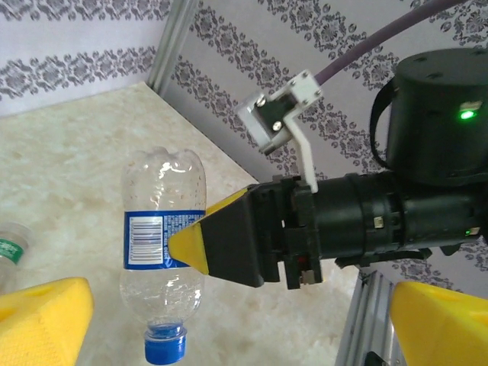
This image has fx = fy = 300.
Question: Compared with the jaws, is the green label at [11, 251] on the left or the right?
Answer: left

Question: How far ahead of your fingertips is the green label at [11, 251], counting only the way the gripper faces?
Answer: 0.205 metres

